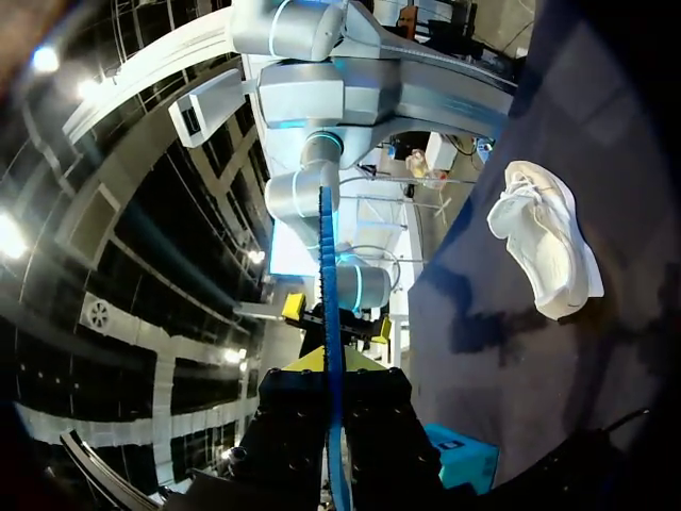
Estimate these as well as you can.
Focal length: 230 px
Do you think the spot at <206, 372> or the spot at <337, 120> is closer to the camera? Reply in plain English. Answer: It looks like the spot at <337, 120> is nearer.
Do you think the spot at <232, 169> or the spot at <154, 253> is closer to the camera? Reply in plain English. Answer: It looks like the spot at <154, 253> is nearer.
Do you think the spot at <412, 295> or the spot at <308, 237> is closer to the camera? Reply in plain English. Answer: It looks like the spot at <308, 237> is nearer.
